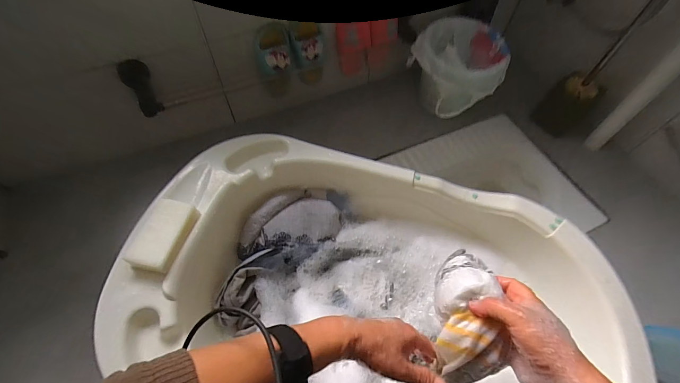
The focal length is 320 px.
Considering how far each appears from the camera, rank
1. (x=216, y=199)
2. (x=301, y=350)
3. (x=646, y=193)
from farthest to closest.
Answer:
(x=646, y=193), (x=216, y=199), (x=301, y=350)

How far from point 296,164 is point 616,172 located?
3.173ft

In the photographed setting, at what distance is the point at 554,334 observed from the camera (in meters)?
0.310

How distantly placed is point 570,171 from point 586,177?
4.6 centimetres

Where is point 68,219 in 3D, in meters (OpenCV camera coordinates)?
(-0.769, 0.079, 0.916)

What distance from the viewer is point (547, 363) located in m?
0.301

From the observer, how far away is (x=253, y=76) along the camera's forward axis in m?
0.908

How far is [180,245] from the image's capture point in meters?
0.540

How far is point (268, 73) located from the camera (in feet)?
2.762

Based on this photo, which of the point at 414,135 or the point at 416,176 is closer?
the point at 416,176

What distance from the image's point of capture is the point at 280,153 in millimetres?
703

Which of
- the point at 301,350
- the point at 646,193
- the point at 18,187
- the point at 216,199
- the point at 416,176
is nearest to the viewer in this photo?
the point at 301,350

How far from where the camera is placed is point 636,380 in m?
0.487

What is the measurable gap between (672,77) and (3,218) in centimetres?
166.3

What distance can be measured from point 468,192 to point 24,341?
125.5cm

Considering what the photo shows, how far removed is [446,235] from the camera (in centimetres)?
72.2

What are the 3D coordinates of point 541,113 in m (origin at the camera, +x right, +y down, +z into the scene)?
(0.638, -0.246, 1.025)

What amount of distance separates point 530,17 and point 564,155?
1.465 feet

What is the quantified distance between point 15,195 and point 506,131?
1346 millimetres

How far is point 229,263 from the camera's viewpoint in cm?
65.5

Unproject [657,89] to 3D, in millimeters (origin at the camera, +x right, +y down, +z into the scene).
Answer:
(821, -264, 836)

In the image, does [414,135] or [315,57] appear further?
[414,135]

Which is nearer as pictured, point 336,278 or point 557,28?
point 336,278
